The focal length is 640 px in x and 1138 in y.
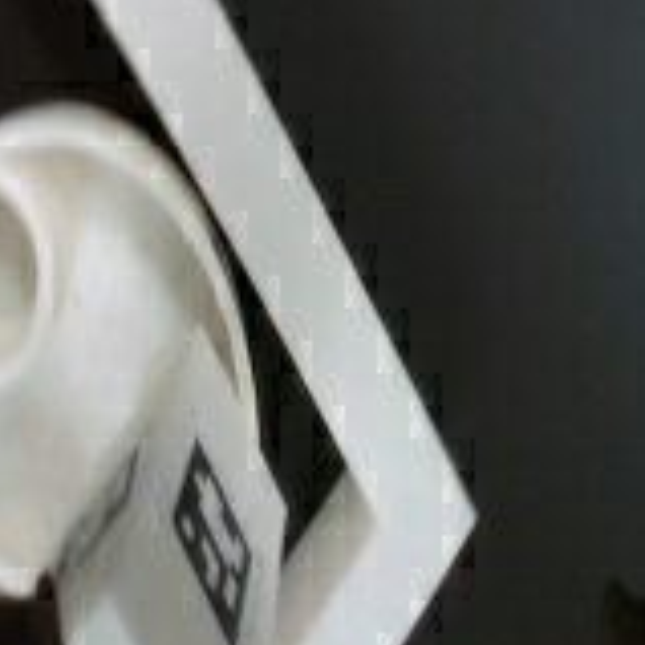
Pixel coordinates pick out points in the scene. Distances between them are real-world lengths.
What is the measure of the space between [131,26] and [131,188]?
0.097 ft

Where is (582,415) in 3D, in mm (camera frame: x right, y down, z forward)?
(84, 17, 214)

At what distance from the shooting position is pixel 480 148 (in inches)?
7.74

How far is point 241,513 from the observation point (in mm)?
143

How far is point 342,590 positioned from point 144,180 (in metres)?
0.08

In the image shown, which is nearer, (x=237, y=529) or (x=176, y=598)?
(x=176, y=598)

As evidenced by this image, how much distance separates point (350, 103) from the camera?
18.7cm

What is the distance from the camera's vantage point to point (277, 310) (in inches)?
6.27

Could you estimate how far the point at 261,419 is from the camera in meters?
0.19

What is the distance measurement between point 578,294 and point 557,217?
16mm

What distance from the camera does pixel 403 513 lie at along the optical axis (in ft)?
0.57

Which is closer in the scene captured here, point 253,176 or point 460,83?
point 253,176

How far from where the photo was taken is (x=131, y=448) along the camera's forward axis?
137 millimetres

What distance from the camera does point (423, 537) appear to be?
175 millimetres

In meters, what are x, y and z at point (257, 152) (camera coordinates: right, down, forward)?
(-0.016, -0.023, 0.153)

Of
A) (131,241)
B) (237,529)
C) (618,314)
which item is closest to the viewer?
(237,529)

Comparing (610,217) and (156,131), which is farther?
(610,217)

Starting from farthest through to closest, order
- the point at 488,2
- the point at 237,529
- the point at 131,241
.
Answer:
1. the point at 488,2
2. the point at 131,241
3. the point at 237,529

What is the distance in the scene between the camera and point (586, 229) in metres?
0.21

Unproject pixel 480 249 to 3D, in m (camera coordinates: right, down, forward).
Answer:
(0.049, -0.013, 0.200)

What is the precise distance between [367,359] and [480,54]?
2.65 inches

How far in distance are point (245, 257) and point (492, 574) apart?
0.11 meters

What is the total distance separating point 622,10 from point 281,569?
142mm
